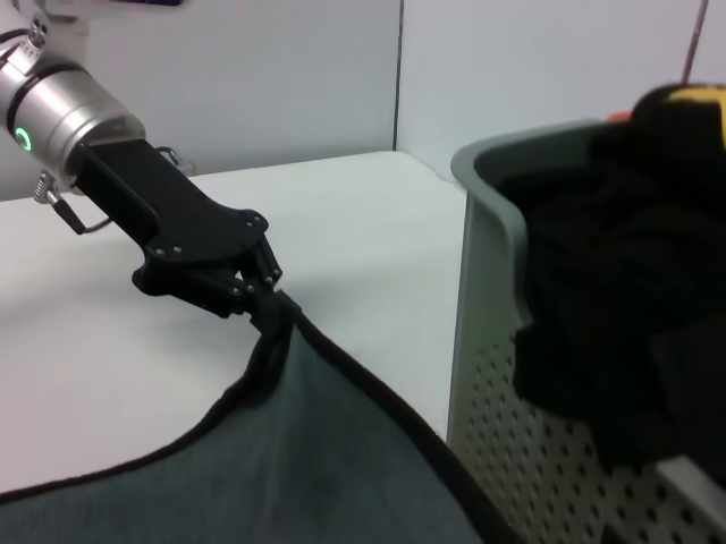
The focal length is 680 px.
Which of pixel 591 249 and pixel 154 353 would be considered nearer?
pixel 591 249

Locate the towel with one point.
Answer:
(285, 477)

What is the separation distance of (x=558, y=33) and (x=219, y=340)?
1.339ft

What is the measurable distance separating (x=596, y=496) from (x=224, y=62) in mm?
667

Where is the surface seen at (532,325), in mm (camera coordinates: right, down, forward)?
(56, 18, 238)

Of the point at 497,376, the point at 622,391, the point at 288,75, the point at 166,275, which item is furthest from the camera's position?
the point at 288,75

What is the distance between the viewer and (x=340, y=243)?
692mm

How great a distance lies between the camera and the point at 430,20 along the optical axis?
31.31 inches

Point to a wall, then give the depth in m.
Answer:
[285, 78], 0.824 m

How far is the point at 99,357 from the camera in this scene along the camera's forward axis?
1.715 feet

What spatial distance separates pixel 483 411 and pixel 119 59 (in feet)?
1.936

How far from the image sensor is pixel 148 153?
1.451ft

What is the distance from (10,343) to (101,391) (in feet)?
0.330

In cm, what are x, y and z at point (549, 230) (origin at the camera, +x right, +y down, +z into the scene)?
(6.5, -1.6, 25.1)

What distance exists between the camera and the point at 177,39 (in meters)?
0.744

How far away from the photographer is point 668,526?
0.216m

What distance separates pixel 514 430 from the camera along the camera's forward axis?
295 millimetres

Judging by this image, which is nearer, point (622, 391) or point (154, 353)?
point (622, 391)

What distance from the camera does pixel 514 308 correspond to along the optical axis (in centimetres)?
26.6
